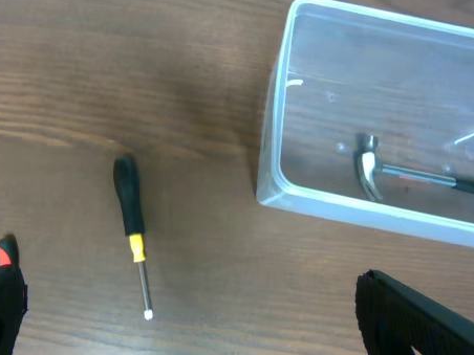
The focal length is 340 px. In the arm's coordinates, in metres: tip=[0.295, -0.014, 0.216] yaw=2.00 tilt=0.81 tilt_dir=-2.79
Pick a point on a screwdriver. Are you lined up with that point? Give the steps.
Screwdriver: at (125, 175)
Going straight down, the gripper lands at: (168, 290)
Gap right in the image ≈ -0.045 m
Gap up in the image ≈ 0.104 m
Image right, in the arm's axes = (cos(yaw), sin(yaw)) = (cos(2.00), sin(2.00)) = (-0.416, 0.909)
Image up, in the arm's axes = (-sin(yaw), cos(yaw)) = (-0.909, -0.416)
Move = gap right × image right + gap up × image up = -0.045 × (-0.416, 0.909) + 0.104 × (-0.909, -0.416) = (-0.076, -0.084) m
Goal = tip + move = (0.295, -0.014) + (-0.076, -0.084) = (0.219, -0.098) m
Distance to move = √((-0.076)² + (-0.084)²) = 0.113 m
Lined up (within 0.02 m)? 0.113 ≥ 0.02, so no
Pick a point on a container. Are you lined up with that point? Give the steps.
Container: at (410, 81)
Going straight down, the gripper lands at: (168, 290)
Gap right in the image ≈ 0.266 m
Gap up in the image ≈ 0.226 m
Image right, in the arm's axes = (cos(yaw), sin(yaw)) = (cos(2.00), sin(2.00)) = (-0.416, 0.909)
Image up, in the arm's axes = (-sin(yaw), cos(yaw)) = (-0.909, -0.416)
Move = gap right × image right + gap up × image up = 0.266 × (-0.416, 0.909) + 0.226 × (-0.909, -0.416) = (-0.316, 0.148) m
Goal = tip + move = (0.295, -0.014) + (-0.316, 0.148) = (-0.021, 0.134) m
Distance to move = √((-0.316)² + 0.148²) = 0.349 m
Lined up (within 0.02 m)? 0.349 ≥ 0.02, so no
